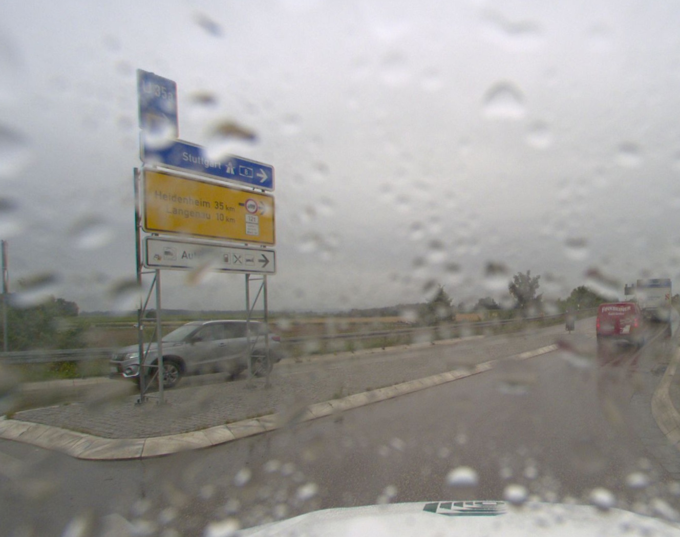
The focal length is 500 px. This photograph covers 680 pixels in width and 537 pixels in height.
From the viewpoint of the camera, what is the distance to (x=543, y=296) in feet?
151

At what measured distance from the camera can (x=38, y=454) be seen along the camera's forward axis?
715 centimetres

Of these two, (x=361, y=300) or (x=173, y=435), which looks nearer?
(x=173, y=435)

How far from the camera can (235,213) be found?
984 cm

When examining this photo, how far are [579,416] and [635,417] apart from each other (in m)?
0.85

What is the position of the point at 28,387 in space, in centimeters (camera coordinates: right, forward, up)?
(-759, 1459, -308)

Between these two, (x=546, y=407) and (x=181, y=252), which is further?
(x=181, y=252)

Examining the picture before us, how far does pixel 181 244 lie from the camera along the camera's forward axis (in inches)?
359

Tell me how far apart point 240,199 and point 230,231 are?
2.04 ft

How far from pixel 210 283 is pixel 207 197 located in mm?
1454

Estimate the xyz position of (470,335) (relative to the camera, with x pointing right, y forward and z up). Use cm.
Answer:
(815, 2969, -408)

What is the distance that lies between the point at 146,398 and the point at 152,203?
314 cm

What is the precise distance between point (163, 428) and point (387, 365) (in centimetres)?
768

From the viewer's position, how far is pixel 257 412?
301 inches

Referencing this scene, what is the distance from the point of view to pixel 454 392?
32.3ft

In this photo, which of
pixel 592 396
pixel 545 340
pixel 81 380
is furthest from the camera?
pixel 545 340

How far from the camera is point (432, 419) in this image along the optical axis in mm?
7323

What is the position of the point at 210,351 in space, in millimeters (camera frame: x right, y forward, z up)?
(-3125, 13621, -2122)

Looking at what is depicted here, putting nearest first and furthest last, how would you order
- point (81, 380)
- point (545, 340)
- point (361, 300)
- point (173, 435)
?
point (173, 435)
point (361, 300)
point (81, 380)
point (545, 340)

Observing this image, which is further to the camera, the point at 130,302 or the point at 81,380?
the point at 81,380

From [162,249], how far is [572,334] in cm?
2228

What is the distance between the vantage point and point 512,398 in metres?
8.48

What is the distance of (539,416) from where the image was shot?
22.9 ft
